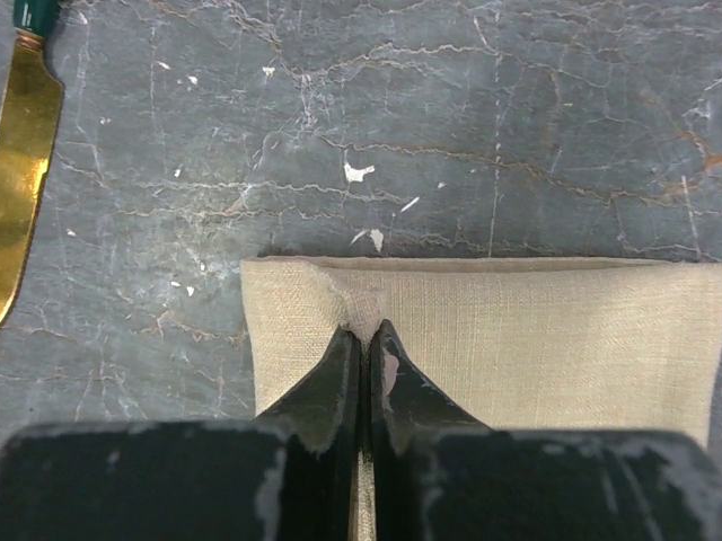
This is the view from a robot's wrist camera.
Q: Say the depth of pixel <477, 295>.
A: Maybe 17.7 centimetres.
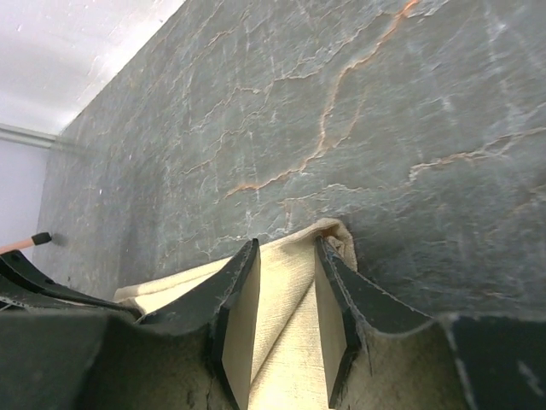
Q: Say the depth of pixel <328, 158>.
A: Maybe 16.5 centimetres.
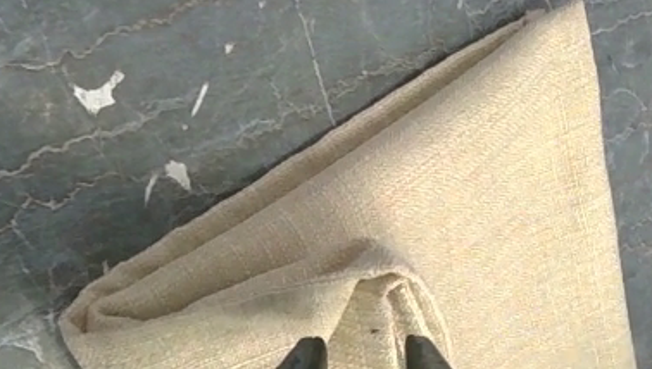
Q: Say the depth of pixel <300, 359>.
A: Maybe 12.3 centimetres.
